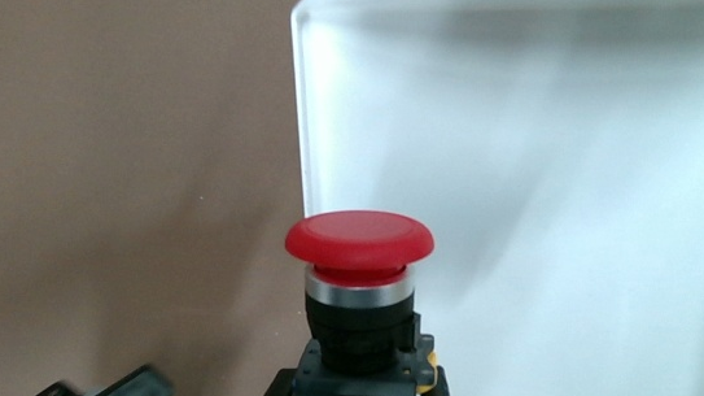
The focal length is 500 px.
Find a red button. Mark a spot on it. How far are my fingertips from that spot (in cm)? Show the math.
Where the fingertips would meet: at (359, 392), depth ≈ 16.4 cm
Red button: at (355, 247), depth ≈ 12.3 cm
Ahead = object depth − fingertip depth = 12.3 − 16.4 = -4.1 cm
Right of the fingertips ≈ 0.2 cm
Down from the fingertips ≈ -5.1 cm
Distance = √(ahead² + right² + down²) = √((-4.1)² + 0.2² + (-5.1)²) = 6.5 cm
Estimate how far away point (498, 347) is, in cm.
28.1
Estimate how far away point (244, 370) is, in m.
0.39
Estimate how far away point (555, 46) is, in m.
0.23
